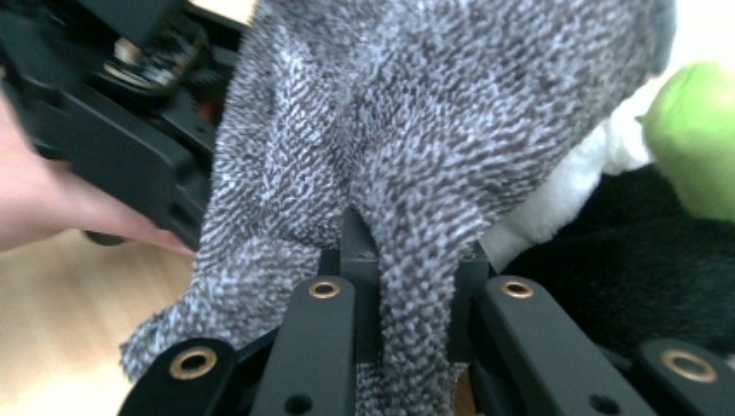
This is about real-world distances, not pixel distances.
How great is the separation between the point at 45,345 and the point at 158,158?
0.172m

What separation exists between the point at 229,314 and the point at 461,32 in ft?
0.274

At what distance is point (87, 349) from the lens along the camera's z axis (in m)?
0.201

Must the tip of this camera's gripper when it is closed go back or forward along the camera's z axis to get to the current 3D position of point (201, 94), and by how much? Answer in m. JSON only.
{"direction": "forward", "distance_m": 0.032}

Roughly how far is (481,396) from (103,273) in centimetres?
23.5

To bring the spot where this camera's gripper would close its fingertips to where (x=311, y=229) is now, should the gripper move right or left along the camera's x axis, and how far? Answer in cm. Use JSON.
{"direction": "left", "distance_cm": 2.4}

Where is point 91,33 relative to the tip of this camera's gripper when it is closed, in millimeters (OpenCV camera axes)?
(-98, -63, 8)

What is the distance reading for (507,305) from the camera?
0.068 m

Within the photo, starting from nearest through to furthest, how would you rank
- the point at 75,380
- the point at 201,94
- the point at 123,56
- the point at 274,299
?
the point at 274,299
the point at 123,56
the point at 201,94
the point at 75,380

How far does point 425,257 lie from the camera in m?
0.075

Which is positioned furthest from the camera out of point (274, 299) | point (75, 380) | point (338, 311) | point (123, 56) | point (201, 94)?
point (75, 380)

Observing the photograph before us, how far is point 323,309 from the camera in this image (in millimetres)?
67

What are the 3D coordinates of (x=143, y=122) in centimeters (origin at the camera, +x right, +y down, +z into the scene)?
(-6.9, -2.6, 11.6)

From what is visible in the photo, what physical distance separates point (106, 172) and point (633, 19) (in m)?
0.149

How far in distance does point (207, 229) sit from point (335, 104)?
0.048 meters

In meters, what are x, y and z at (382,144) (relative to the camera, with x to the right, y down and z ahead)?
(0.003, -0.014, 0.084)

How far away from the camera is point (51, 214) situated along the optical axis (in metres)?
0.145

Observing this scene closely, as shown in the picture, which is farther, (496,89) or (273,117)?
(273,117)

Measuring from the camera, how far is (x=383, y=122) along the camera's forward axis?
85 mm

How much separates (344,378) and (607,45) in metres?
0.075

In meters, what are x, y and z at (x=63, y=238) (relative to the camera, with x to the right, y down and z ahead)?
(-0.193, 0.020, 0.237)

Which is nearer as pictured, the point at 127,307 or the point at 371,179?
the point at 371,179

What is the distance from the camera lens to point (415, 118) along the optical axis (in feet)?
0.266

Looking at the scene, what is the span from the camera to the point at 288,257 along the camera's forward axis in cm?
10.0

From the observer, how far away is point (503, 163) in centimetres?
7.4

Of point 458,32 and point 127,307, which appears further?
point 127,307

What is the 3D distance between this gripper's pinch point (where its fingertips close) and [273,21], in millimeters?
74
